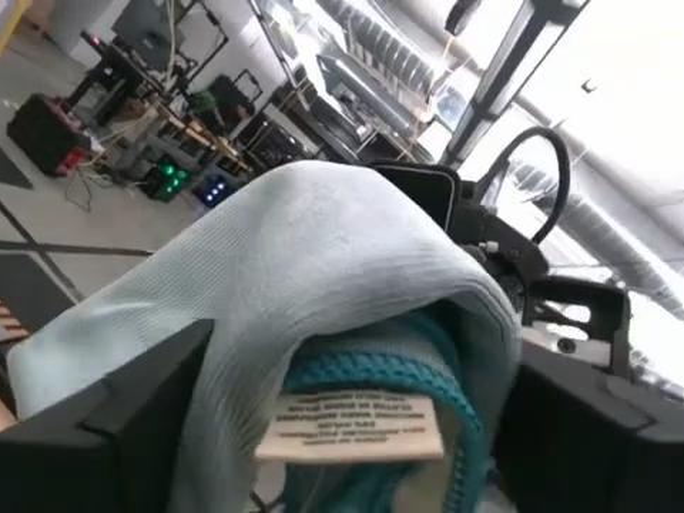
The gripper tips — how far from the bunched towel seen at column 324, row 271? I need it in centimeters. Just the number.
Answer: 3.6
